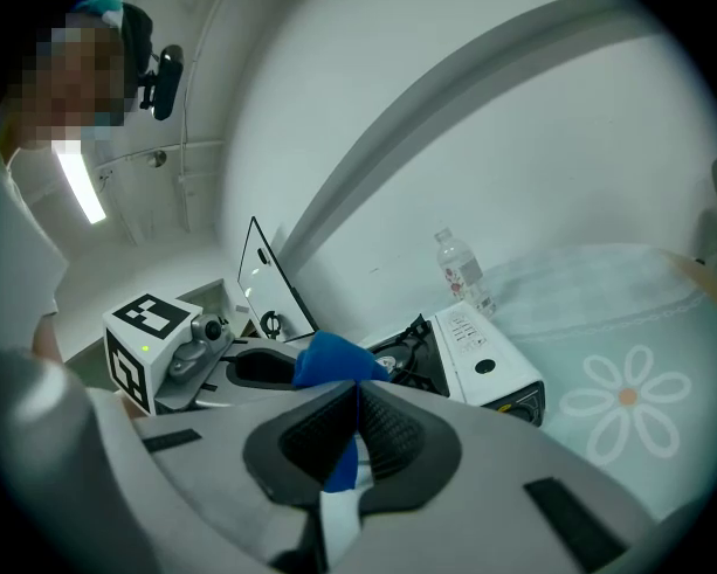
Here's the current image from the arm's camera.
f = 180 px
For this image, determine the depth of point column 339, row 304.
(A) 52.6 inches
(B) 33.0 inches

A

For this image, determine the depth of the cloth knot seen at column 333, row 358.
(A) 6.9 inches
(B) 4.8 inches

B

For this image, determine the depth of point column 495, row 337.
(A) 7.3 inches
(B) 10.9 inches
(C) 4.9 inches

A

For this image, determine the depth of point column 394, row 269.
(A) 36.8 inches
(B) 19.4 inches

A

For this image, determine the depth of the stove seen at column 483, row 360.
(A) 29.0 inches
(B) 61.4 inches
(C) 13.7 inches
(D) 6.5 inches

D

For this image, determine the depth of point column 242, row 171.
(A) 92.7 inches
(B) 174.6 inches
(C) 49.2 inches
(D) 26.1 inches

C

